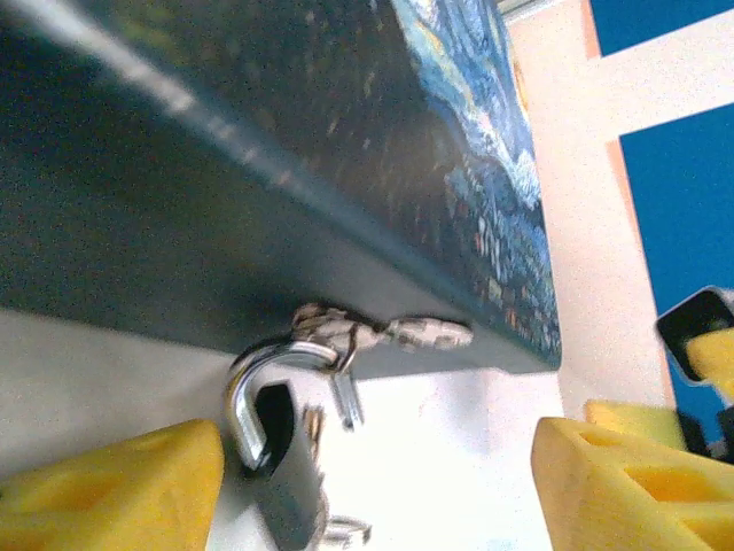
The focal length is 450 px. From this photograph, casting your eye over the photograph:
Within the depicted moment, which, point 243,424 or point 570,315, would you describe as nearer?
point 243,424

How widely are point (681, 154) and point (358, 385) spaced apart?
584 millimetres

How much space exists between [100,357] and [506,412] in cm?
31.4

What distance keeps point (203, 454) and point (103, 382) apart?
2.8cm

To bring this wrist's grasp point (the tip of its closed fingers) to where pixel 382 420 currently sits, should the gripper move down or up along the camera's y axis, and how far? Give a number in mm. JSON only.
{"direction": "down", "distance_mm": 27}

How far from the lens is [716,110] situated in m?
0.543

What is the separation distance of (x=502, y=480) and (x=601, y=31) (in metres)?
0.595

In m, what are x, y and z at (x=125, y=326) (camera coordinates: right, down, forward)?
(-0.052, 0.012, 0.096)

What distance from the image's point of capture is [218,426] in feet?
0.386

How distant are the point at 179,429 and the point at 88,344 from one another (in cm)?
2.8

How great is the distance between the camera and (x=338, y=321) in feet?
0.259

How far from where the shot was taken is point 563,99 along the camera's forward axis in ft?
2.048

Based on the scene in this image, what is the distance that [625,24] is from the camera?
589mm

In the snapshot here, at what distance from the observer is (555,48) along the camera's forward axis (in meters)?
0.629

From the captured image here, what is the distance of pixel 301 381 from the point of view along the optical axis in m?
0.149

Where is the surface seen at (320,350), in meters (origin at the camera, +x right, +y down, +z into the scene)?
(-0.009, 0.015, 0.086)

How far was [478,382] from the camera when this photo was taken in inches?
11.94

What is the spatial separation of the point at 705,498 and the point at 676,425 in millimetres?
184

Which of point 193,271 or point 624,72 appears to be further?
point 624,72

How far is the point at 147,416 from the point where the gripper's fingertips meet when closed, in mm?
53

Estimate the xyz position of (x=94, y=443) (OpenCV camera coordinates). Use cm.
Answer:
(-5.6, 3.5, 9.1)

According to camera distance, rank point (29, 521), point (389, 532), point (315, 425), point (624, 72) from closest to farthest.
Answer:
point (29, 521), point (315, 425), point (389, 532), point (624, 72)

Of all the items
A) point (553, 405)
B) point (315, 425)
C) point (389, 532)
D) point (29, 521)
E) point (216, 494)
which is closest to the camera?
point (29, 521)

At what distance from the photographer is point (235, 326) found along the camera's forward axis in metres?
0.091

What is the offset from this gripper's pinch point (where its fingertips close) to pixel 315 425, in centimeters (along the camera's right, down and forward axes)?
(-1.9, 1.6, 5.6)

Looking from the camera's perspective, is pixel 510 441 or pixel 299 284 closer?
pixel 299 284

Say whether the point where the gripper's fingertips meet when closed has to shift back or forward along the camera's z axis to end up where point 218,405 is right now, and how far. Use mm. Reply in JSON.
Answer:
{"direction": "forward", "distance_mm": 25}
